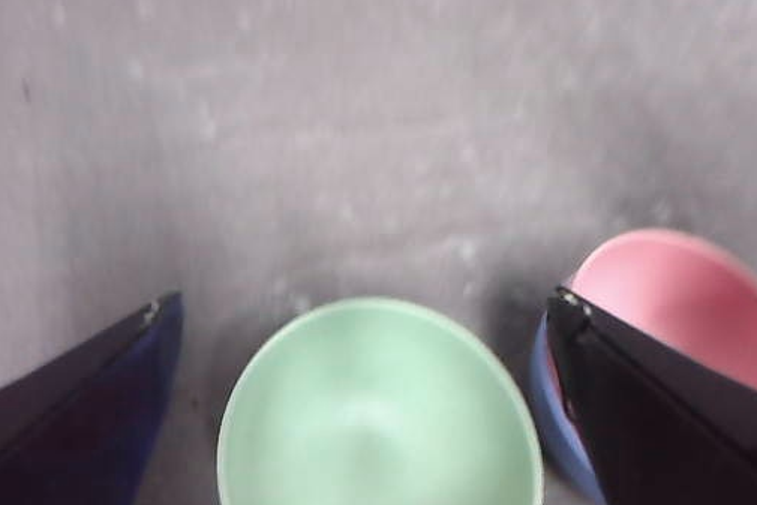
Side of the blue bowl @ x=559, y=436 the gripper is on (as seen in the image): left
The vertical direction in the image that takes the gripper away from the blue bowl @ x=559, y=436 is up.
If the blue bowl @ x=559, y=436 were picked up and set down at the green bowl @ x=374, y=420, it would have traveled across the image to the left.
